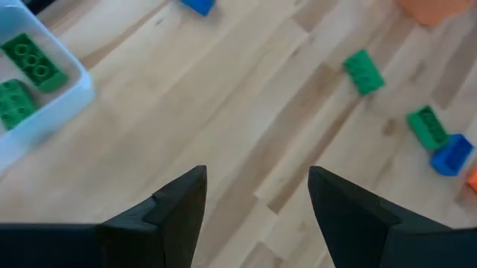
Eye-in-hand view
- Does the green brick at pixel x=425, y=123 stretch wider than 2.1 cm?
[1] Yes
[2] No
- 1
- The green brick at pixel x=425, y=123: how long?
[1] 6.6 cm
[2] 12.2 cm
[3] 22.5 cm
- 1
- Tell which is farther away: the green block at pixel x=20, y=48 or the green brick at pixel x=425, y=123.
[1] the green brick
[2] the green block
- 1
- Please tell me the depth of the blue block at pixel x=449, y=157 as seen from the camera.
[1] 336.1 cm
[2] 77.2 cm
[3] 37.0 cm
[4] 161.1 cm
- 3
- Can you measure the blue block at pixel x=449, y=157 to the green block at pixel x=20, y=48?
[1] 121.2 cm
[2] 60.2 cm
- 2
